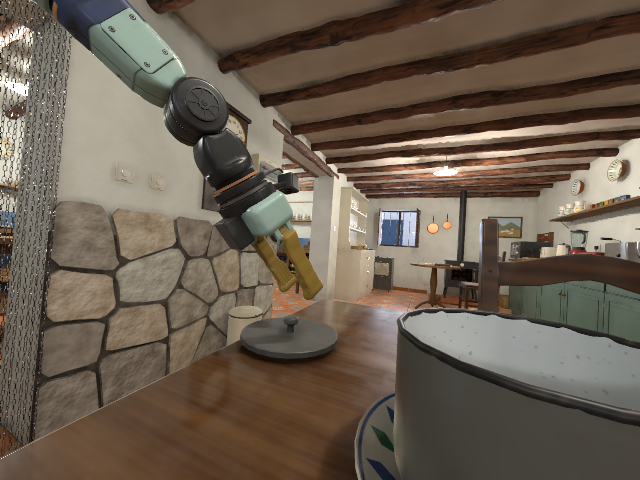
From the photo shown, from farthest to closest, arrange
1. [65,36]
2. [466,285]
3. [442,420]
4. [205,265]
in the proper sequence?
[466,285] > [205,265] > [65,36] > [442,420]

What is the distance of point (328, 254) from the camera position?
12.725 feet

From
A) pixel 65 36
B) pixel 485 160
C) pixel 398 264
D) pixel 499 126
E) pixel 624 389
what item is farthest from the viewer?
pixel 398 264

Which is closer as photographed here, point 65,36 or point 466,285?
point 65,36

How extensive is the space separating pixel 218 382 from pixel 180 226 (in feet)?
4.917

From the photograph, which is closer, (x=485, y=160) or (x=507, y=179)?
(x=485, y=160)

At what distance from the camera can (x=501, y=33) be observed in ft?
4.641

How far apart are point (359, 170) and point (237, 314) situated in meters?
2.965

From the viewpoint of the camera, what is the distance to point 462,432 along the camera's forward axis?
0.096 m

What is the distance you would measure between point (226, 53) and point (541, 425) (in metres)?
2.253

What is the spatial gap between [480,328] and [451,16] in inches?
71.97

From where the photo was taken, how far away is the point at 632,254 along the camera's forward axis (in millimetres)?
1970

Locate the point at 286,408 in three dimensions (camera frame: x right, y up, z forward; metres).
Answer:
(-0.029, -0.146, 0.210)

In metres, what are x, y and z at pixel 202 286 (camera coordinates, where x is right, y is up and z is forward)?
(-0.820, -0.325, 1.691)

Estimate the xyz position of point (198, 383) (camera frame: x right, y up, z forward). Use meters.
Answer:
(-0.119, -0.141, 0.238)

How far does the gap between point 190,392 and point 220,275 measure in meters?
1.736

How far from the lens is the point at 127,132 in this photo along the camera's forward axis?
1242mm

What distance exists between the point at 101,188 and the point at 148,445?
1411 mm

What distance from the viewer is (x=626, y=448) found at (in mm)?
71

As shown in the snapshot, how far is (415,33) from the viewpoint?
4.763 ft

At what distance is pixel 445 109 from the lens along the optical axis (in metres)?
2.039

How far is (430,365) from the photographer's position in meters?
0.111

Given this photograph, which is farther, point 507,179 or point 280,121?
point 507,179
